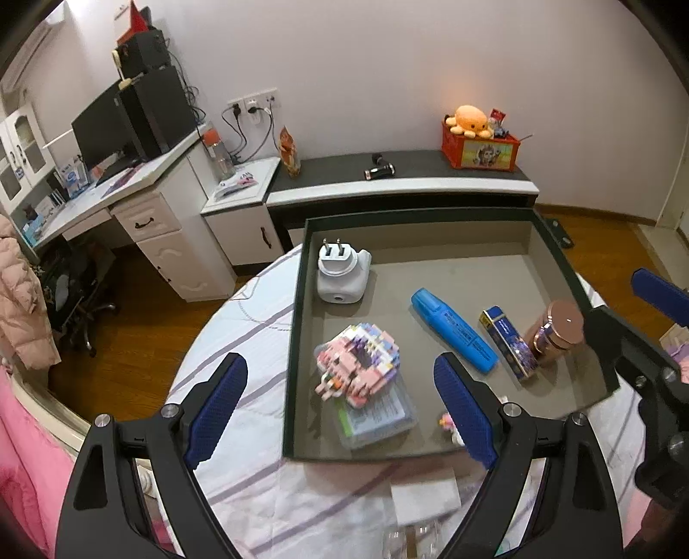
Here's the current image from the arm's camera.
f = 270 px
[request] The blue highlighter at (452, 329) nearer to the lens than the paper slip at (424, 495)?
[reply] No.
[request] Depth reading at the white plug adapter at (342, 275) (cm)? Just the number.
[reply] 24.3
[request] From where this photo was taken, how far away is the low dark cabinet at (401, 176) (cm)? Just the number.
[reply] 97.5
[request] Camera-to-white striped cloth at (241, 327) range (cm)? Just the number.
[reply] 27.3
